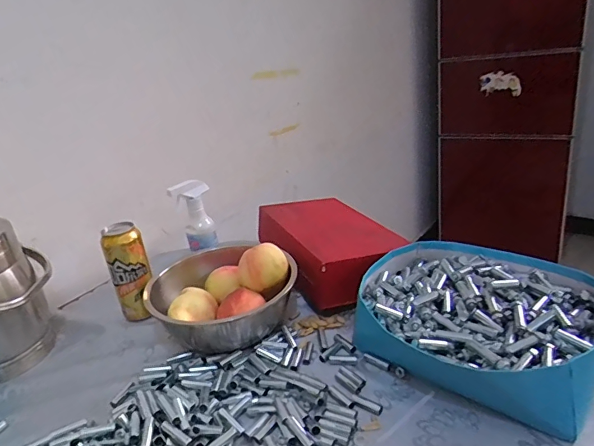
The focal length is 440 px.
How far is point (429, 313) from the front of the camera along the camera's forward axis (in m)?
0.577

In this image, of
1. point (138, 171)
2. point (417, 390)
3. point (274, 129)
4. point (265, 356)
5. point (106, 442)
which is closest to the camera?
point (106, 442)

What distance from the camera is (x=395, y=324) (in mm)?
574

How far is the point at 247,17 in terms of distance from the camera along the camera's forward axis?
1161mm

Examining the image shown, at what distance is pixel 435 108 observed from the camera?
2.098 meters

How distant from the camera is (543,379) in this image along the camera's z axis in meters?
0.456

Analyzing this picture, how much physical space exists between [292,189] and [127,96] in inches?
22.70

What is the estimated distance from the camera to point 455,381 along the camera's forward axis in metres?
0.512

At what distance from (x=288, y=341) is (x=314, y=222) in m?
0.258

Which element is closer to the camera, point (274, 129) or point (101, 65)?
point (101, 65)

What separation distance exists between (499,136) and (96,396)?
1.949 meters

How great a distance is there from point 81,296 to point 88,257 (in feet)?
0.261

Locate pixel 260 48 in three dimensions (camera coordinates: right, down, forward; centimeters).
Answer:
(-10.0, -47.9, 121.8)

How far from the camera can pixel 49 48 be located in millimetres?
827

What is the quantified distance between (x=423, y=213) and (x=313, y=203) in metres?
1.641

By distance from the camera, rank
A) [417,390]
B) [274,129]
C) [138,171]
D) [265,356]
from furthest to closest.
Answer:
[274,129], [138,171], [265,356], [417,390]

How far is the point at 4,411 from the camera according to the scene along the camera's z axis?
60.6 cm

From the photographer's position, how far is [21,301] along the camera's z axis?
669mm

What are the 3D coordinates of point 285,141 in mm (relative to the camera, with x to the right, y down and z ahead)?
(-35, -253, 1373)

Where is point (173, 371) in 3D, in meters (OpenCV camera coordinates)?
(-0.173, 0.208, 0.618)

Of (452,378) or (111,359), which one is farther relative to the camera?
(111,359)

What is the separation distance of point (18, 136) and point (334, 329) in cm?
65.5

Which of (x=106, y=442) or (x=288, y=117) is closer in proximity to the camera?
(x=106, y=442)
